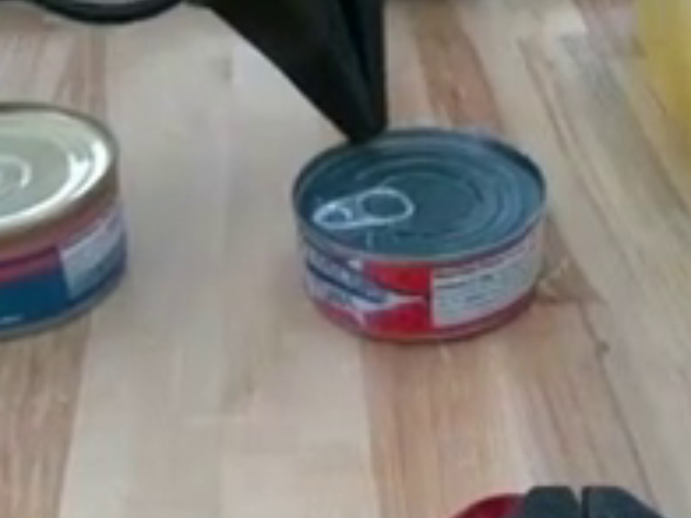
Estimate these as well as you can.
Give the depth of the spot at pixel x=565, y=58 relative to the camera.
roughly 54.3 cm
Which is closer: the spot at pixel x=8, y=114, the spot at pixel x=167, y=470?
the spot at pixel x=167, y=470
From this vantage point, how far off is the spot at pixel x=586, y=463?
roughly 32.6 cm
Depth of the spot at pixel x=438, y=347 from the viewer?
roughly 37.2 cm
